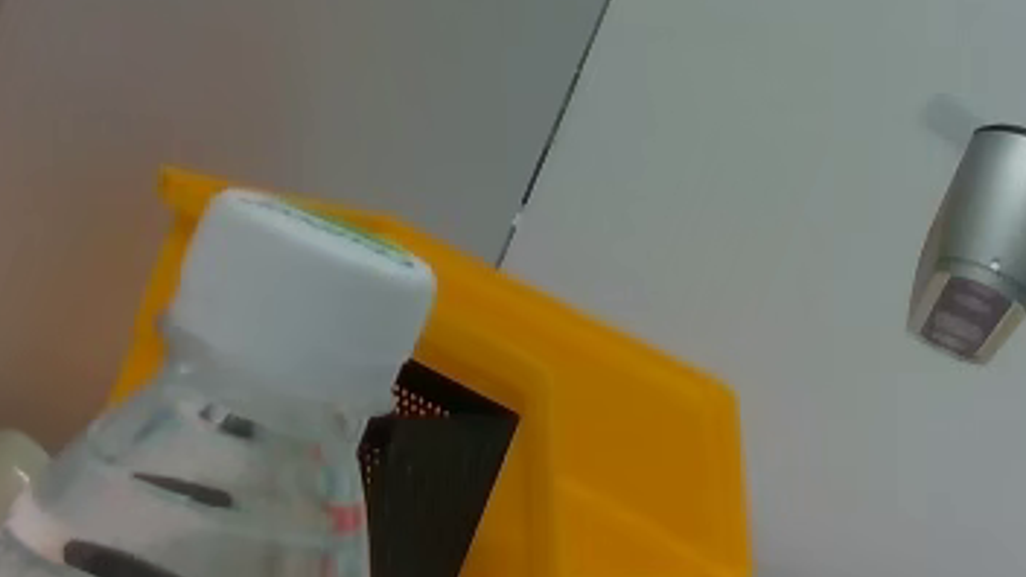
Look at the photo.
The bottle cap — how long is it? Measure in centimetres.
3.0 centimetres
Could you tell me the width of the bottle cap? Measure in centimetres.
2.1 centimetres
